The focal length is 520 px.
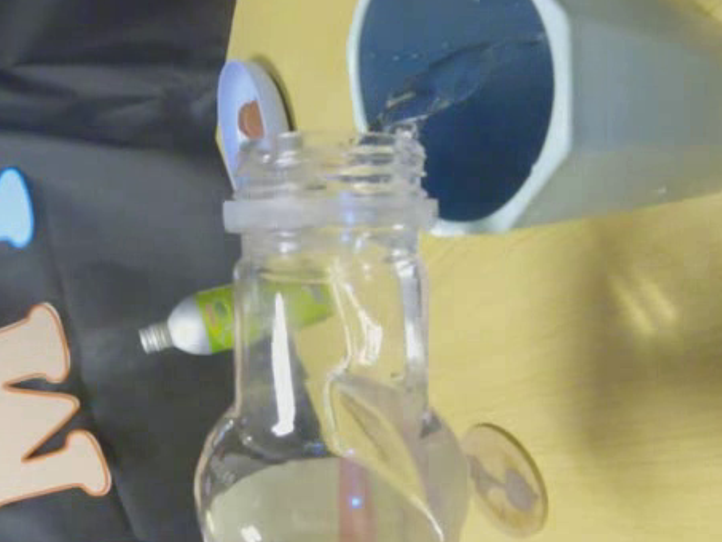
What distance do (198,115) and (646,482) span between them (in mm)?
971

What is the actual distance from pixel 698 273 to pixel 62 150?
0.994 meters

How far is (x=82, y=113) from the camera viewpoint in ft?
2.900

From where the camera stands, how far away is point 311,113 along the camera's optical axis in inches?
18.66

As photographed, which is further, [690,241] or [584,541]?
[584,541]

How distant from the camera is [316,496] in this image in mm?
88

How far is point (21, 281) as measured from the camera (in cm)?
76.3

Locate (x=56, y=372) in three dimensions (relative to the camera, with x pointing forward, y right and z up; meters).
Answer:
(0.726, -0.491, -0.167)

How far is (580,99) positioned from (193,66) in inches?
40.75

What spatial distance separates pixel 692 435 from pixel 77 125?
105.7cm

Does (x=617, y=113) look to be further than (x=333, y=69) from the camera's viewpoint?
No

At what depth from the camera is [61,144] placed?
0.854 m

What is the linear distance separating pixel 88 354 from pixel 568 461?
73.6 centimetres

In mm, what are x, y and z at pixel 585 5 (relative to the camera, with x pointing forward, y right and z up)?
(94, 49, 70)

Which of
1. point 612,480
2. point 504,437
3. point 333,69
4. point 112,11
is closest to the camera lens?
point 612,480

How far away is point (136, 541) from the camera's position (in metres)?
0.658

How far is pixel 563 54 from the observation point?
0.096 meters

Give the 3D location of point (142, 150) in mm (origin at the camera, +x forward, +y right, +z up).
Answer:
(888, -393, 270)

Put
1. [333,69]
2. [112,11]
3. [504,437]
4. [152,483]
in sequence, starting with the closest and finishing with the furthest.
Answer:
[504,437], [333,69], [152,483], [112,11]

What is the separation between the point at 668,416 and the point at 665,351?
0.038 meters

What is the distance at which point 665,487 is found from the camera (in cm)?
21.8

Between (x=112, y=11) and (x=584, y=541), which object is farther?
(x=112, y=11)

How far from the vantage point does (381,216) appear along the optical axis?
0.093 m
